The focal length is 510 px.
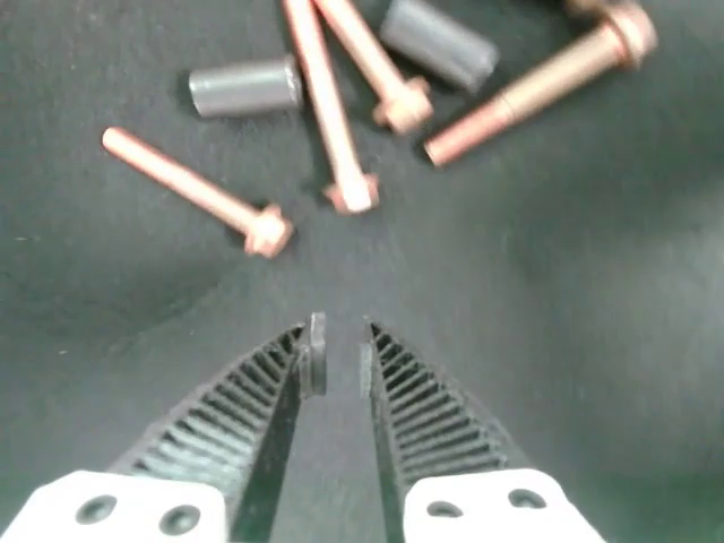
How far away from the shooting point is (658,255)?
17.6 cm

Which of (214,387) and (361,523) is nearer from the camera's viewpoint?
(214,387)

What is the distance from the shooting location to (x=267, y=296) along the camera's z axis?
19.4 centimetres

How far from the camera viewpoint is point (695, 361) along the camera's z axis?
7.17 inches

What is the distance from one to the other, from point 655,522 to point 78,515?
0.206 meters

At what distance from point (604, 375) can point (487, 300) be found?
0.166 ft

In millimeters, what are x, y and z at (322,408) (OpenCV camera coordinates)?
(-15, 52, 200)

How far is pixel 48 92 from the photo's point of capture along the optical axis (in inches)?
7.35

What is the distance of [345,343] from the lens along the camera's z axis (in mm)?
194

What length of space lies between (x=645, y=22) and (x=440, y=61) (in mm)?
61

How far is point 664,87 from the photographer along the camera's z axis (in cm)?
16.6

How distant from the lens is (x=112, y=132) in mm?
182

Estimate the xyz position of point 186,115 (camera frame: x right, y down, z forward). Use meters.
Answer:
(-0.063, -0.057, 0.184)

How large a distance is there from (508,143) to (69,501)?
157 mm

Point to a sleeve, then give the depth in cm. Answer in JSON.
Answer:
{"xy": [243, 86], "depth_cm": 16.8}

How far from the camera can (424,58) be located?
0.531 feet

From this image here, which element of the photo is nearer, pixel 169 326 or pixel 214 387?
pixel 214 387
